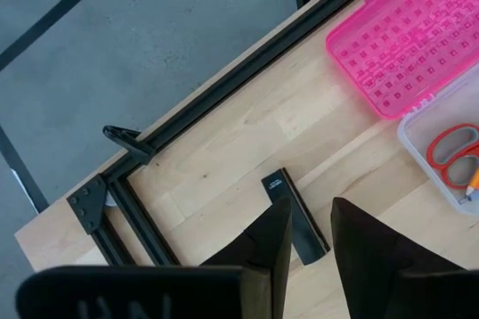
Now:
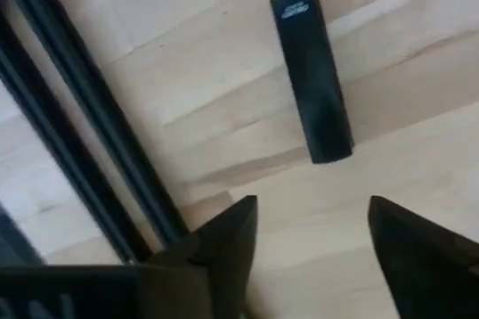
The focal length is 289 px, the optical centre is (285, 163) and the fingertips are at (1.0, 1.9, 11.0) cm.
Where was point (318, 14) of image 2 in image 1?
[288, 182]
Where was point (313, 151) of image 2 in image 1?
[303, 258]
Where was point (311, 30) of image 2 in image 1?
[286, 192]
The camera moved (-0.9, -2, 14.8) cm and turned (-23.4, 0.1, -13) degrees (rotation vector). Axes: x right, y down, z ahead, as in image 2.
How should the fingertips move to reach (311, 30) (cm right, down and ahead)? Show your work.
Same point in image 1: (286, 192)
Lens distortion: small
With the camera's turn undone = (286, 192) rotated by (23.4, -0.1, 13) degrees = (293, 71)
Parallax in y = 71 - 30 = 41 px
Pixels from centre = 71 - 163 = -92 px
Depth = (focal length * move down - pixels from centre * move ahead) / parallax = (289 * (-2) - (-92) * 14.8) / 41 = (-578 - (-1361.6)) / 41 = 783.6 / 41 = 19.1 cm
Right of the camera = (x - centre x) * depth / focal length = (311 - 285) * 19.1 / 289 = 1.7 cm
Down from the camera = (y - centre y) * depth / focal length = (30 - 163) * 19.1 / 289 = -8.8 cm
From the fingertips = (right, down, depth) - fingertips = (1.7, -8.8, 19.1) - (1.0, 1.9, 11.0) = (0.7, -10.7, 8.1) cm
Between the fingers? no
